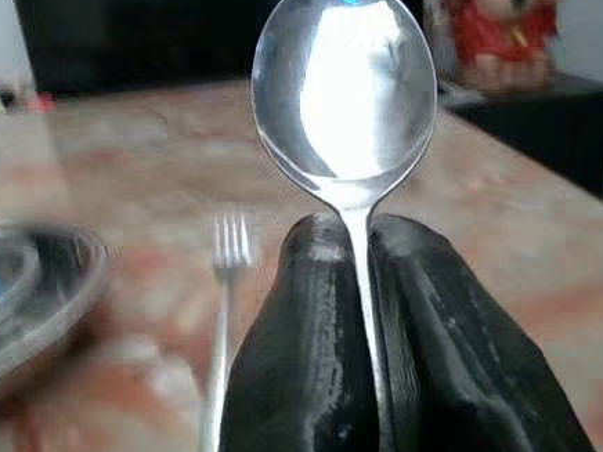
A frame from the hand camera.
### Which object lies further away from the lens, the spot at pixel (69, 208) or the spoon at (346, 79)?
The spot at pixel (69, 208).

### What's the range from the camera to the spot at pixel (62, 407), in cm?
25.1 centimeters.

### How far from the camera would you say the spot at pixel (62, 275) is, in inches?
11.2 inches.

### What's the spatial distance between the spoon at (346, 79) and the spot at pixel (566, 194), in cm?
35.0 centimeters.

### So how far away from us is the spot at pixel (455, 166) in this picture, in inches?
19.2 inches.

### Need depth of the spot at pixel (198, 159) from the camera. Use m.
0.565 meters.

